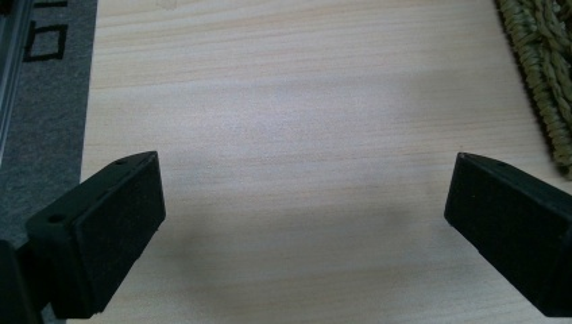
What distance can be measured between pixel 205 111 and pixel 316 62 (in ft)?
0.168

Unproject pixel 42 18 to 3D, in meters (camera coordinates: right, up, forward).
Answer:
(-0.734, 0.434, 0.879)

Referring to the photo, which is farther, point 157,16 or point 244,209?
point 157,16

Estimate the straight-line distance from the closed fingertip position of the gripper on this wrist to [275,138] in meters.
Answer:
0.021

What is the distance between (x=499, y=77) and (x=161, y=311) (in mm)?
163

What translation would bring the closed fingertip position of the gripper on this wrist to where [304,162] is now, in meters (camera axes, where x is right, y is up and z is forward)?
(-0.003, 0.006, 0.001)

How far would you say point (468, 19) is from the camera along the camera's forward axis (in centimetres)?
13.4

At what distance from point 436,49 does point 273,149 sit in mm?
86

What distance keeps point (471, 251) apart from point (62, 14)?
1.183 m

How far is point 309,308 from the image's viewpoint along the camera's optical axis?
99mm

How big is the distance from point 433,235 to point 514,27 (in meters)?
0.099

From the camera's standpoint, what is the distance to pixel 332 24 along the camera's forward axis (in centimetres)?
13.1

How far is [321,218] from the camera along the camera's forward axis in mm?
108

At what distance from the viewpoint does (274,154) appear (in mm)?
114

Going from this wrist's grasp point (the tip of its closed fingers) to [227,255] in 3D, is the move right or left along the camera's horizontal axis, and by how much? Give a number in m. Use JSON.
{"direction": "left", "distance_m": 0.031}

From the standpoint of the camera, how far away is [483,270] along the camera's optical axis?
10.4cm

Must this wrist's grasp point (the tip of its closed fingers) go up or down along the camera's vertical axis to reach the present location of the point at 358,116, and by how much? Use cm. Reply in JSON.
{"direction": "up", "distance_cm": 2.5}

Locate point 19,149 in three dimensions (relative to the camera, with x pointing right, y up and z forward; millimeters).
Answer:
(-698, 32, 763)

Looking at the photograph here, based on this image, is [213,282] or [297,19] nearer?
[213,282]

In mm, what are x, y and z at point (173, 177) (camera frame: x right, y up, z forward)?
(-42, -6, 111)

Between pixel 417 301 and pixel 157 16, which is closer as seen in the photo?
pixel 417 301

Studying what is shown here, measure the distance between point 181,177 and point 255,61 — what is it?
0.189ft

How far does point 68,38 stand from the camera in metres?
0.861

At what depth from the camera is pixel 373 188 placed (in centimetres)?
11.1

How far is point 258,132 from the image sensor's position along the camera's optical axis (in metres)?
0.116
